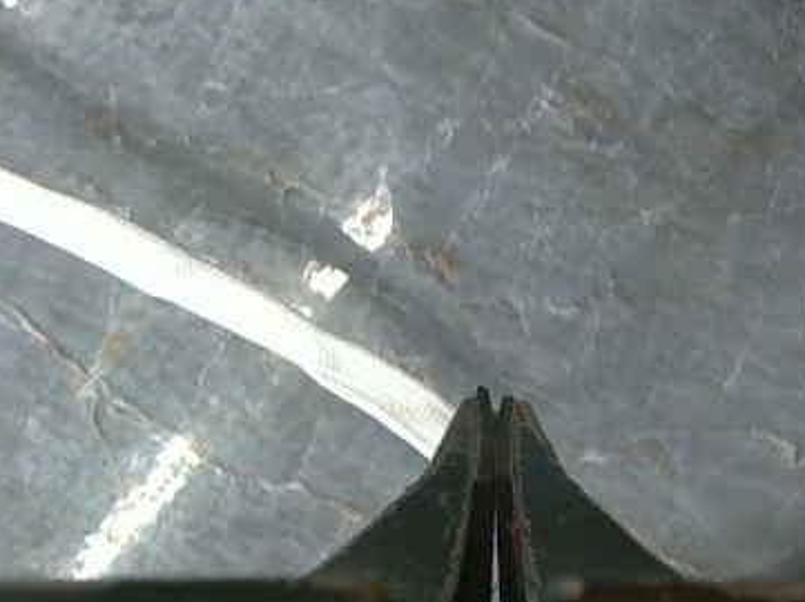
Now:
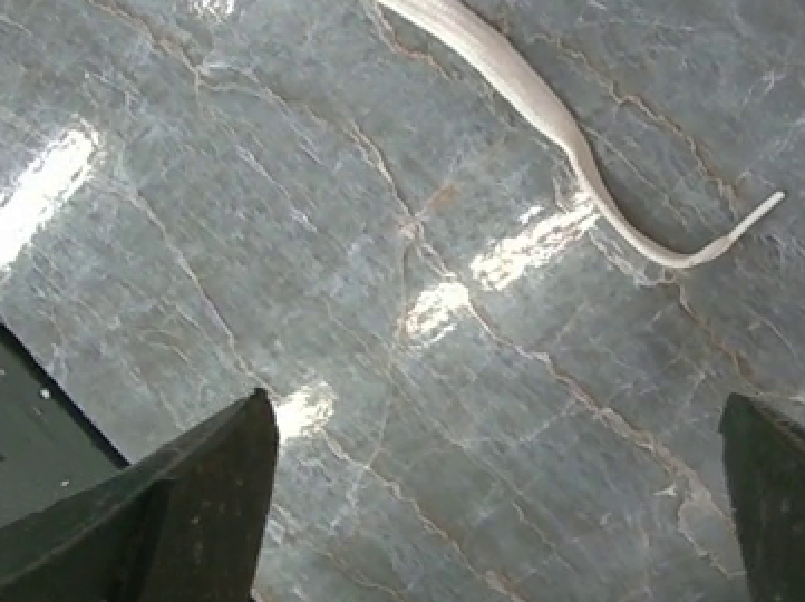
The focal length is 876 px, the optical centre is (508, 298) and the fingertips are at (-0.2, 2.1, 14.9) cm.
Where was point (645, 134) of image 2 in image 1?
[325, 221]
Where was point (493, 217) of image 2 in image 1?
[182, 352]
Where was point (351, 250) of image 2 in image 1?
[29, 428]
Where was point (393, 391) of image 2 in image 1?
[139, 564]
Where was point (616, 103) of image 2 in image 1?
[279, 194]
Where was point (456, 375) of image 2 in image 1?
[204, 529]
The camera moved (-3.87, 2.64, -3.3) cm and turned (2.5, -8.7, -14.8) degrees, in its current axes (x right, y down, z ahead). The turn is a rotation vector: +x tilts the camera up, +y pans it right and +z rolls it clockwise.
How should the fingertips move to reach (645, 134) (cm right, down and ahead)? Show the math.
Same point in image 1: (325, 221)
Lens distortion: small
With the camera's turn undone = (325, 221) rotated by (-2.5, 8.7, 14.8) degrees = (480, 234)
Disparity in x = 480 − 645 = -165 px
Pixels from centre = 480 − 508 = -28 px
Depth = (focal length × move right − pixels from centre × move ahead) / disparity = (876 × (-3.87) − (-28) × (-3.3)) / (-165) = (-3390.12 − 92.4) / (-165) = -3482.52 / (-165) = 21.1 cm
Right of the camera = (x − centre x) × depth / focal length = (645 − 508) × 21.1 / 876 = 3.3 cm
Down from the camera = (y − centre y) × depth / focal length = (134 − 298) × 21.1 / 876 = -4.0 cm
From the fingertips = (right, down, depth) − fingertips = (3.3, -4.0, 21.1) − (-0.2, 2.1, 14.9) = (3.5, -6.1, 6.2) cm
If I closed now, would that point be between the fingertips? no
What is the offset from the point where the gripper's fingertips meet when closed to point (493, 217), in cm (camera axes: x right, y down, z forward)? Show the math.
Same point in image 1: (182, 352)
Lens distortion: small
With the camera's turn undone = (182, 352) rotated by (-2.5, 8.7, 14.8) degrees = (317, 322)
Disparity in x = 317 − 493 = -176 px
Pixels from centre = 317 − 508 = -191 px
Depth = (focal length × move right − pixels from centre × move ahead) / disparity = (876 × (-3.87) − (-191) × (-3.3)) / (-176) = (-3390.12 − 630.3) / (-176) = -4020.42 / (-176) = 22.8 cm
Right of the camera = (x − centre x) × depth / focal length = (493 − 508) × 22.8 / 876 = -0.4 cm
Down from the camera = (y − centre y) × depth / focal length = (217 − 298) × 22.8 / 876 = -2.1 cm
From the fingertips = (right, down, depth) − fingertips = (-0.4, -2.1, 22.8) − (-0.2, 2.1, 14.9) = (-0.2, -4.2, 7.9) cm
If I closed now, would that point be between the fingertips? no
